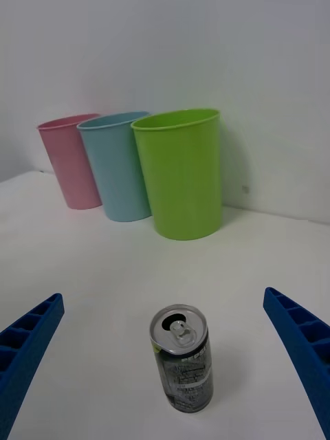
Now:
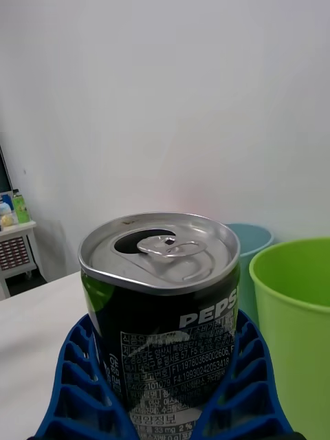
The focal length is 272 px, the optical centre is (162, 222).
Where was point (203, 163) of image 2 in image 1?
[102, 65]
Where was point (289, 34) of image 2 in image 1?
out of view
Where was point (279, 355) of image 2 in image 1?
[147, 165]
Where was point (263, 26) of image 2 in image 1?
out of view
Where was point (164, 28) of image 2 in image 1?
out of view
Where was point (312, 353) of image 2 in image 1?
[158, 155]
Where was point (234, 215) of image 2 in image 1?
[128, 105]
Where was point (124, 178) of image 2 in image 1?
[35, 84]
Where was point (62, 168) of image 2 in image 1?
out of view
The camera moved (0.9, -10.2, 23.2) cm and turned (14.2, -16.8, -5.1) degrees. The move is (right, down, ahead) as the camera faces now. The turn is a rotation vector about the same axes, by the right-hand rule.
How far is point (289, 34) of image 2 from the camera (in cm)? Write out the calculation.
Same point in image 1: out of view, so can't triangulate
Estimated depth ≈ 32.4 cm
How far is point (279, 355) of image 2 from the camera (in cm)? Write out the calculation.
Same point in image 1: (147, 165)
Lens distortion: small
With the camera's turn undone = (147, 165) rotated by (-14.2, 16.8, 5.1) degrees = (230, 235)
Parallax in y = 235 - 355 = -120 px
Pixels from centre = 235 - 222 = 13 px
Depth = (focal length · move down - pixels from centre · move ahead) / parallax = (272 · (-10.2) - 13 · 23.2) / (-120) = (-2774.4 - 301.6) / (-120) = -3076 / (-120) = 25.6 cm
